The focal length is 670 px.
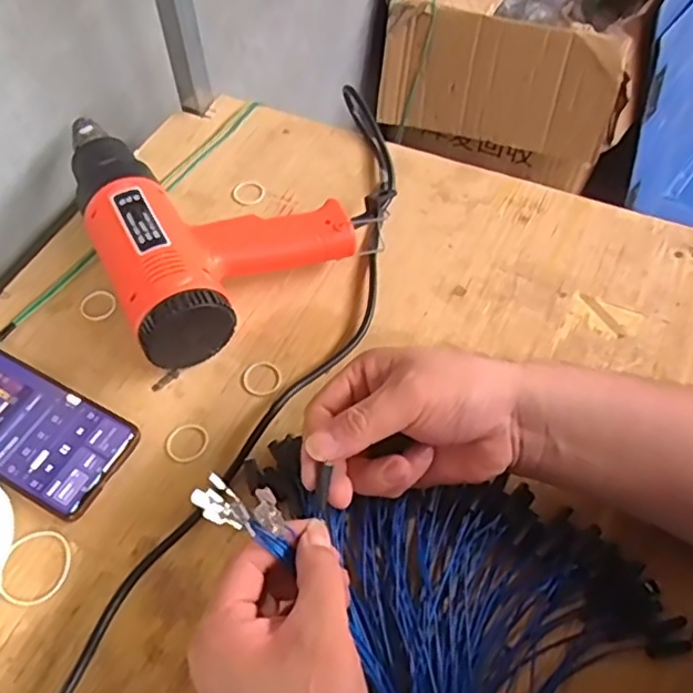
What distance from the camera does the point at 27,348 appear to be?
513 mm

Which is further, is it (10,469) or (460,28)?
(460,28)

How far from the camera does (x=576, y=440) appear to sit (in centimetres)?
38.6

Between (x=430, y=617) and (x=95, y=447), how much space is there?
25.1 cm

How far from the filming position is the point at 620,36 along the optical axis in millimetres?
1167

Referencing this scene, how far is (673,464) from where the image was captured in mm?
383

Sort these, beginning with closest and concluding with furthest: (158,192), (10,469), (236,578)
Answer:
1. (236,578)
2. (10,469)
3. (158,192)

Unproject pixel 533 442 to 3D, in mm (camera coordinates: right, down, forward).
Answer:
(107, 55, 389)

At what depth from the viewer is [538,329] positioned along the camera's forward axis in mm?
523

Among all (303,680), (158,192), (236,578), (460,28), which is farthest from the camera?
(460,28)

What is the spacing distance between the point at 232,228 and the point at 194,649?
0.315m

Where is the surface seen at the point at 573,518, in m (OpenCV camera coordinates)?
(0.143, 0.108, 0.431)

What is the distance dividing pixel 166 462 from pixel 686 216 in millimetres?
1577

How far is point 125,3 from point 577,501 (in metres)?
0.632

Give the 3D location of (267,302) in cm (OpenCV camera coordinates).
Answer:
(-6.5, -3.6, 54.5)

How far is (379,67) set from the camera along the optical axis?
128.8 cm

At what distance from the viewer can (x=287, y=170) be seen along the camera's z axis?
25.22 inches

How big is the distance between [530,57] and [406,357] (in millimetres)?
1030

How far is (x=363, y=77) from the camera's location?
1277 millimetres

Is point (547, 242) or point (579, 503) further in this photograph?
point (547, 242)

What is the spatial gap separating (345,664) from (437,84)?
117.2 cm

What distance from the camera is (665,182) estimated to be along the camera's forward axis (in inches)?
62.46

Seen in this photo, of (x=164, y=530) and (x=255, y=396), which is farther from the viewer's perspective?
(x=255, y=396)
